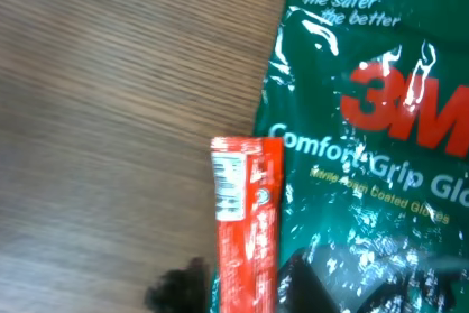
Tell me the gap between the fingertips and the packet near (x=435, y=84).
0.123 meters
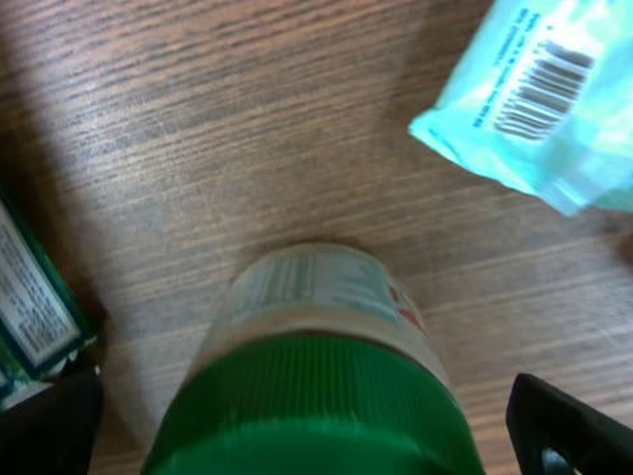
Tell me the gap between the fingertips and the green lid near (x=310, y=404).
0.034 meters
